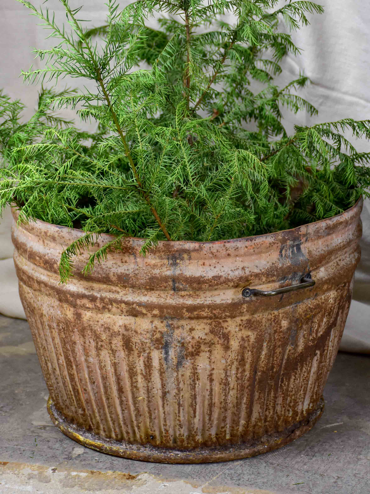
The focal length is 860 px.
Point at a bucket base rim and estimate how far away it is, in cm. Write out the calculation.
Location: (183, 453)
Edges: (67, 435), (318, 420)
Size in pixels = sqrt((318 - 67)^2 + (435 - 420)^2) = 251 px
Actual size ≈ 34.6 cm
Depth = focal length * actual size / size in pixels = 860 * 34.6 / 251 = 118.5 cm
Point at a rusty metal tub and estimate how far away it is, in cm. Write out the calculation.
Location: (190, 338)
Edges: (37, 350), (343, 323)
Size in pixels = sqrt((343 - 37)^2 + (350 - 323)^2) = 307 px
Actual size ≈ 40.0 cm
Depth = focal length * actual size / size in pixels = 860 * 40.0 / 307 = 112.1 cm
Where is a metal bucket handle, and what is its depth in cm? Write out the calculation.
Location: (280, 290)
Edges: (241, 295), (315, 281)
Size in pixels = sqrt((315 - 241)^2 + (295 - 281)^2) = 75 px
Actual size ≈ 9.3 cm
Depth = focal length * actual size / size in pixels = 860 * 9.3 / 75 = 106.6 cm
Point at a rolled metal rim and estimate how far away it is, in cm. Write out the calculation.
Location: (209, 243)
Edges: (17, 219), (362, 201)
Size in pixels = sqrt((362 - 17)^2 + (219 - 201)^2) = 345 px
Actual size ≈ 42.8 cm
Depth = focal length * actual size / size in pixels = 860 * 42.8 / 345 = 106.7 cm
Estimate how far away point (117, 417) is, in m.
1.169
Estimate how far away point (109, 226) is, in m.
1.053
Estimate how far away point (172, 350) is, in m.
1.094
